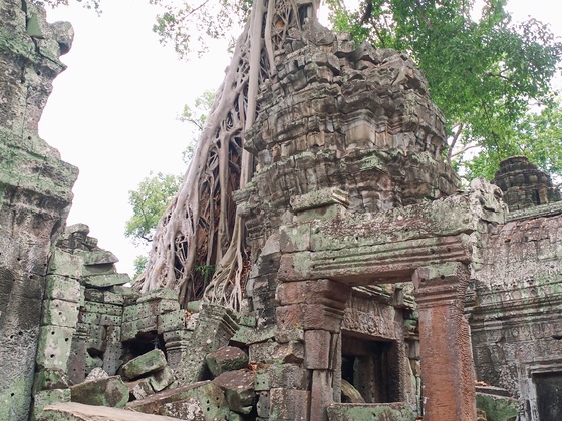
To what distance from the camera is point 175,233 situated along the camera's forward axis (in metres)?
12.9

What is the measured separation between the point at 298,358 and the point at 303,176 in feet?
13.5

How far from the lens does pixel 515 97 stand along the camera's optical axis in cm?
1407

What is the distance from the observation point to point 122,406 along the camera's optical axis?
5.44 meters

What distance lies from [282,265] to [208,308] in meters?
1.77

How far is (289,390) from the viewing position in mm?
5241

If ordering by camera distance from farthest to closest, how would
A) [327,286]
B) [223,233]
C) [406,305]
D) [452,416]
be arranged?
1. [223,233]
2. [406,305]
3. [327,286]
4. [452,416]

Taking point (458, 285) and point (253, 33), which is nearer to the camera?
point (458, 285)

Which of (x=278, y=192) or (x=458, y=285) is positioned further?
(x=278, y=192)

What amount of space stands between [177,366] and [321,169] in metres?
3.28

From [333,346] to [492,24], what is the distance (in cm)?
970

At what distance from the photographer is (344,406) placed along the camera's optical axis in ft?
16.6

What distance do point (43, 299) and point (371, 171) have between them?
491cm

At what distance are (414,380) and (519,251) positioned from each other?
3737 millimetres

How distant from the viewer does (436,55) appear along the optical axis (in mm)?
12819

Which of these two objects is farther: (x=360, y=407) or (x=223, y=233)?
(x=223, y=233)

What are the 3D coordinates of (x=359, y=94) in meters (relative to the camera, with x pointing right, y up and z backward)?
(1.12, 1.64, -9.23)

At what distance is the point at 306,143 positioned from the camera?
30.5ft

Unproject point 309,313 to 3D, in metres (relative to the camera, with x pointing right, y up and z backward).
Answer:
(0.24, -0.86, -5.42)

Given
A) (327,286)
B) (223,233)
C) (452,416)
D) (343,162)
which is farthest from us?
(223,233)

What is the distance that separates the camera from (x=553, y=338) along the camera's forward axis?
8.97 meters

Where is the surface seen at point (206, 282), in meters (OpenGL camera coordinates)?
(-1.42, -1.37, -12.32)

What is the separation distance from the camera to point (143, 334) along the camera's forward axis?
865 cm
